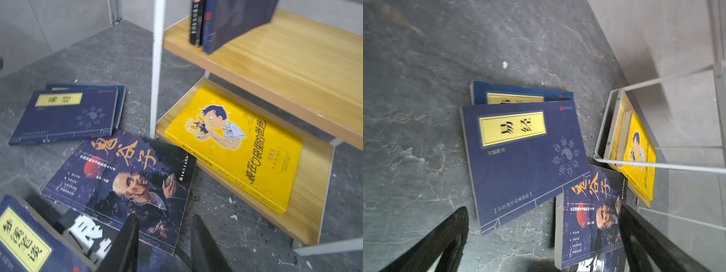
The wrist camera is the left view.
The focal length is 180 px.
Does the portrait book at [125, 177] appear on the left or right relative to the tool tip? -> left
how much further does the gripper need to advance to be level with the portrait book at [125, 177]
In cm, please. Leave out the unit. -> 15.7
